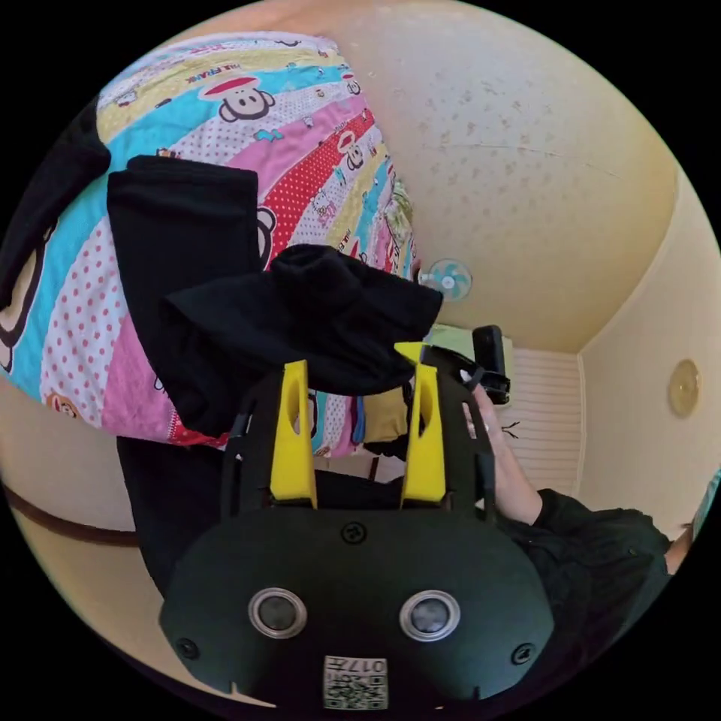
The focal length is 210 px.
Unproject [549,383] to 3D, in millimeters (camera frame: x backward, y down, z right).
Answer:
(-2166, 218, 2429)

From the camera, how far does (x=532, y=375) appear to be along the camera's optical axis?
2.268 meters

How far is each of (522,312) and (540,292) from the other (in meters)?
0.344

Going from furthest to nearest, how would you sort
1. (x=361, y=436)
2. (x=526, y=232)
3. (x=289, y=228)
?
(x=526, y=232) → (x=361, y=436) → (x=289, y=228)

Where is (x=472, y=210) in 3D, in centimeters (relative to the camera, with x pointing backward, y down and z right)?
(-121.8, -117.6, 80.4)

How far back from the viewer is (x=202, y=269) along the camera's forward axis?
272mm

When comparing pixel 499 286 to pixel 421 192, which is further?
pixel 499 286

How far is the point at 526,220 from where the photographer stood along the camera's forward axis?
109.5 cm

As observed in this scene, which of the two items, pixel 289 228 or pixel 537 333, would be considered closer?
pixel 289 228

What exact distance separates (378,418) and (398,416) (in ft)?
0.325

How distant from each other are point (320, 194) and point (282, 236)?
9.47 inches

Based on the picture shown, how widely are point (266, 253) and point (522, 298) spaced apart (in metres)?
2.348

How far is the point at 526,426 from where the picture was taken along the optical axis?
2.133m

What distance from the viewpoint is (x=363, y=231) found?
78.7cm

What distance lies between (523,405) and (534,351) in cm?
77.4

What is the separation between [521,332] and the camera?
2196 millimetres

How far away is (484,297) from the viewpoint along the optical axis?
195.0 centimetres

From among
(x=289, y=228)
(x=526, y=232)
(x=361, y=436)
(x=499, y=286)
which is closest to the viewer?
(x=289, y=228)

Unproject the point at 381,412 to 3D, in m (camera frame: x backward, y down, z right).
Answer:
(-0.778, 0.171, 0.059)

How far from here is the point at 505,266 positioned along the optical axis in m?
1.542

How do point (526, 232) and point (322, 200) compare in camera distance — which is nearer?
point (322, 200)

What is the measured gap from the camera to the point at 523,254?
1.362 meters

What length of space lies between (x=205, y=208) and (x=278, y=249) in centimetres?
19.3
